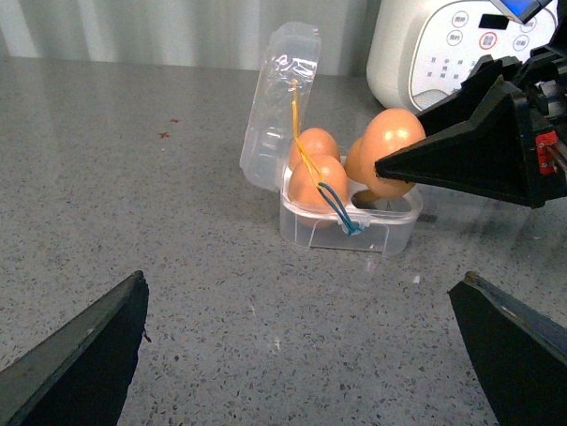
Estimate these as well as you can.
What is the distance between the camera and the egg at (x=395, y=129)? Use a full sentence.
Seen from the camera, the egg at (x=395, y=129) lies at a depth of 23.1 centimeters.
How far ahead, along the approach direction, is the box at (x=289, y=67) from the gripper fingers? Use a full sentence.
Looking down the gripper's axis, the fingertips are behind the box by 13.2 centimeters.
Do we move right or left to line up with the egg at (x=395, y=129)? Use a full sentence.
To bring the tool in line with the egg at (x=395, y=129), nudge it right.
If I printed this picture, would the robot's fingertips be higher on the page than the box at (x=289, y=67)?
No.
